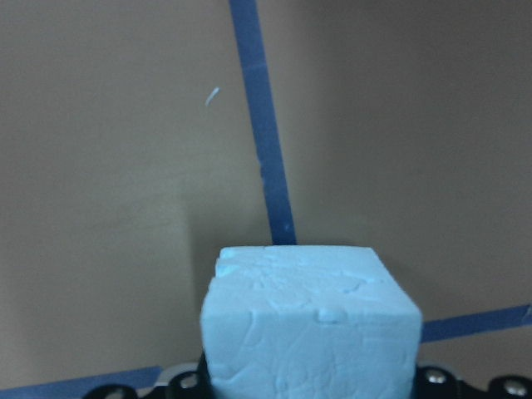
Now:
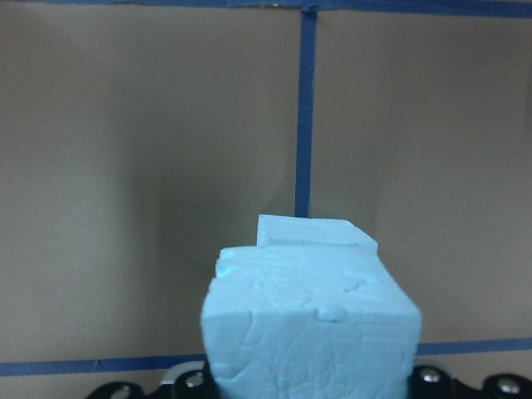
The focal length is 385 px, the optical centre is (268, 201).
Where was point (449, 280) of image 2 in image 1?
out of view
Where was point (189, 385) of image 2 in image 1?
on the gripper
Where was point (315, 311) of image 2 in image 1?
moved
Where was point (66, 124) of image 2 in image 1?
out of view
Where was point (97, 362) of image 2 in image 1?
[518, 308]
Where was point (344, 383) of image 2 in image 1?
on the gripper
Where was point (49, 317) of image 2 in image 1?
[446, 249]
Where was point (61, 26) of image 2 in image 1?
out of view
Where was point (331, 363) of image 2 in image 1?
moved
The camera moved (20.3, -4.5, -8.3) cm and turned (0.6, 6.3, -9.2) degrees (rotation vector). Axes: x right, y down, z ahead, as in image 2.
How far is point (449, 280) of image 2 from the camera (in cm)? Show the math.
In image 1: out of view, so can't triangulate
Depth ~ 28.0 cm
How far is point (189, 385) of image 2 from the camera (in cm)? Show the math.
In image 1: it moves with the camera, so can't triangulate
Depth ~ 10.6 cm
